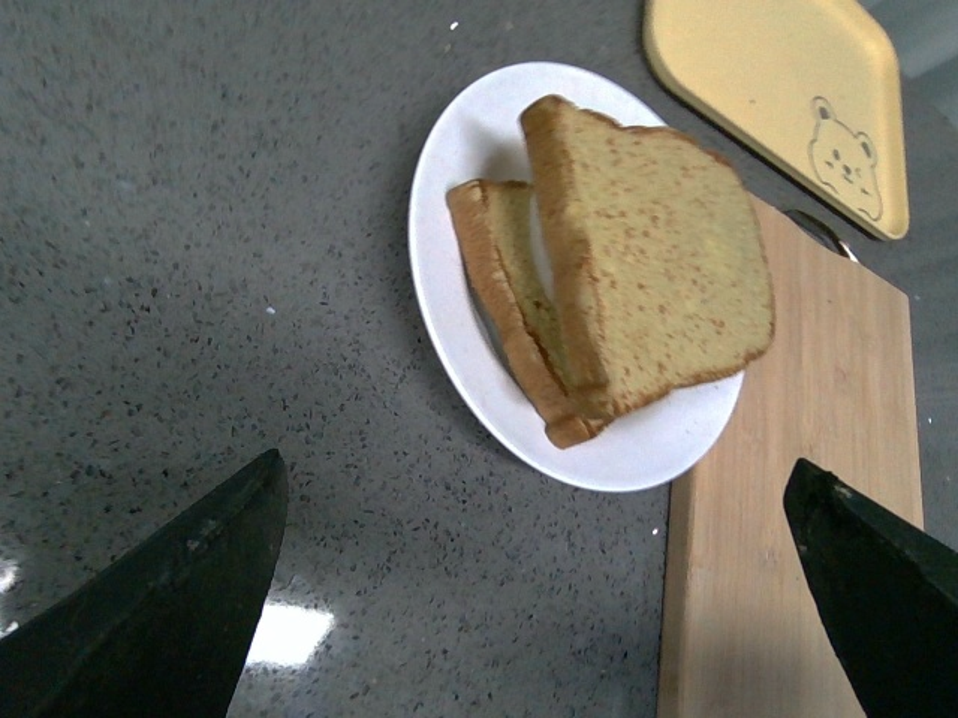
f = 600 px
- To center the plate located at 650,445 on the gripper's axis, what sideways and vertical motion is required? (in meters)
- Go 0.069 meters to the right and 0.102 meters down.
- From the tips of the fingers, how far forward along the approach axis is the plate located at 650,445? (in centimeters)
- Still 14.2 centimeters.
